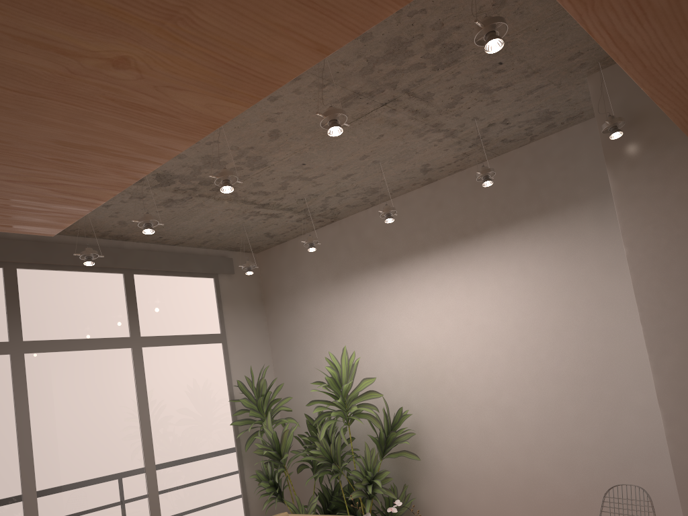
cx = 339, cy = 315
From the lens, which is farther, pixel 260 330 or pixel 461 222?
pixel 260 330

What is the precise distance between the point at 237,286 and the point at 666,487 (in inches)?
172

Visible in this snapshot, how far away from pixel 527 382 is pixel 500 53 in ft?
8.20

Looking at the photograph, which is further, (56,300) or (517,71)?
(56,300)

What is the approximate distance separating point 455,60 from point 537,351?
7.69 ft

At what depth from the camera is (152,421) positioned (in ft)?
17.6

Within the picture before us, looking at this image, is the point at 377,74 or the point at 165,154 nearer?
the point at 165,154

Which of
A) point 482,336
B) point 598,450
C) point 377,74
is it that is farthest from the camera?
point 482,336

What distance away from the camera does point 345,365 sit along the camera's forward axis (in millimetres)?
5002

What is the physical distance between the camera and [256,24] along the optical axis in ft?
4.63

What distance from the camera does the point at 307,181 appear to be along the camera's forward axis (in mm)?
4702

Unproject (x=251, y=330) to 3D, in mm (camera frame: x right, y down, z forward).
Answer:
(-960, 159, 6462)

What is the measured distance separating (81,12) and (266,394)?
4.63 metres

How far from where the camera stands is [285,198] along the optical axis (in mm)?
5030

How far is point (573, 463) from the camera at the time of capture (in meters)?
4.44

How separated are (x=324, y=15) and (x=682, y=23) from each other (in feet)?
4.58

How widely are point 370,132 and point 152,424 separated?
3.23 m

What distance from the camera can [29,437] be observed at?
15.0 ft

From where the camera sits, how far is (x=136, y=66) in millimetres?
1504

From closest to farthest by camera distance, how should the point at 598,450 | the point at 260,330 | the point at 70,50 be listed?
the point at 70,50, the point at 598,450, the point at 260,330

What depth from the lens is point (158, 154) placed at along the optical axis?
2.02m

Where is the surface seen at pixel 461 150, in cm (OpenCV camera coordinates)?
(94, -127, 457)

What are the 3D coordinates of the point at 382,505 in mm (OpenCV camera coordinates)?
(379, 1680, 5244)
